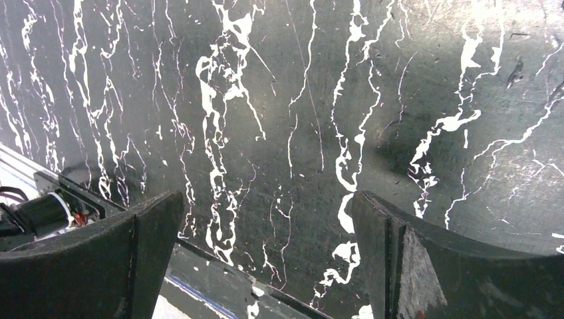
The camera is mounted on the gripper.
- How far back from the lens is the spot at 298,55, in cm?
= 20.5
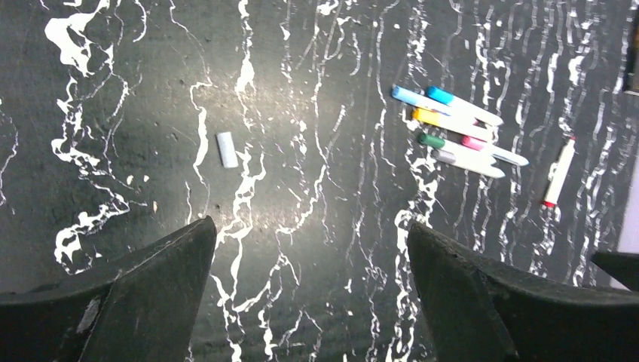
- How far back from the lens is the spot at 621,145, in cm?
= 55.6
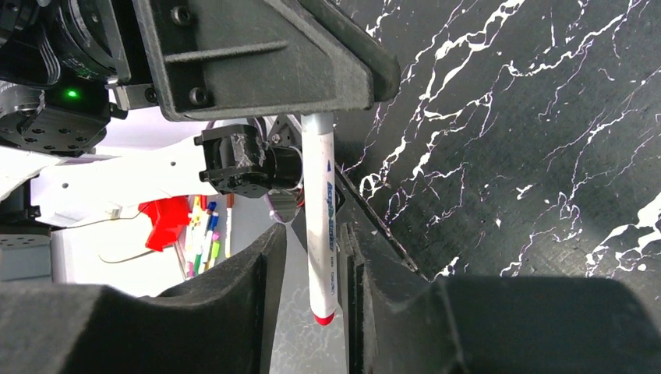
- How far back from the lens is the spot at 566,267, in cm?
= 26.2
